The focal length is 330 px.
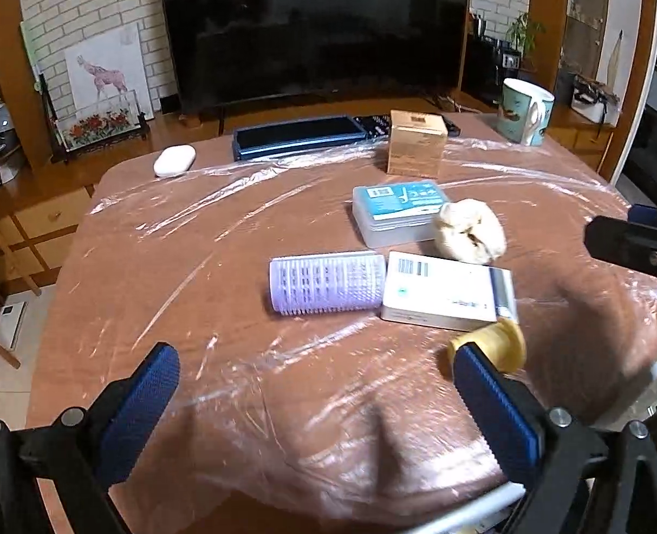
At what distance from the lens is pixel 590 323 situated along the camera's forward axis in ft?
0.669

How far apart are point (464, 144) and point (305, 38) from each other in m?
0.968

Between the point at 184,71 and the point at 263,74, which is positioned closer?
the point at 184,71

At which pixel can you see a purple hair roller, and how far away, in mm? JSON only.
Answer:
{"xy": [325, 282], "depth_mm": 197}

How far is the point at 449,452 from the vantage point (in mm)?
154

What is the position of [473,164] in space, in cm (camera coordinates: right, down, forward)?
(17.3, -12.0, 35.5)

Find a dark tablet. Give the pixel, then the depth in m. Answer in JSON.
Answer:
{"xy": [298, 141], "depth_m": 0.357}

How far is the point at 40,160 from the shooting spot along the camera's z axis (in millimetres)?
1074

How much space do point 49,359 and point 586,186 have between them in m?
0.611

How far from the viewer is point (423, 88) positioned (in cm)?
129.0

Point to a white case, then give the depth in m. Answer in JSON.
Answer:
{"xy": [174, 160], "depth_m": 0.341}

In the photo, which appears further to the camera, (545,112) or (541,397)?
(545,112)

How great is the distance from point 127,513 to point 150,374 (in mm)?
124

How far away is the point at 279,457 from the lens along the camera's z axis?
0.154 metres

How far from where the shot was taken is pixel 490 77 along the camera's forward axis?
1282 mm

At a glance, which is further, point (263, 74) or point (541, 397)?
point (263, 74)

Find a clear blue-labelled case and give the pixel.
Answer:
(398, 212)

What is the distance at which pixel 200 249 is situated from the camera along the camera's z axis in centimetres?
26.0

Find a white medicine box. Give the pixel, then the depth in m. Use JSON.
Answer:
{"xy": [444, 294], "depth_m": 0.208}

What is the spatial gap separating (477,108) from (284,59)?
90.3 centimetres

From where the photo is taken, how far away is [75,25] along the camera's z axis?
34.49 inches

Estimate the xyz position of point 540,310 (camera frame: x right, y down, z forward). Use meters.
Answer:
(0.162, 0.034, 0.216)

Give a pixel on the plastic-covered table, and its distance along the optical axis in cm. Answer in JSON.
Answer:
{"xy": [188, 239], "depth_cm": 26.9}
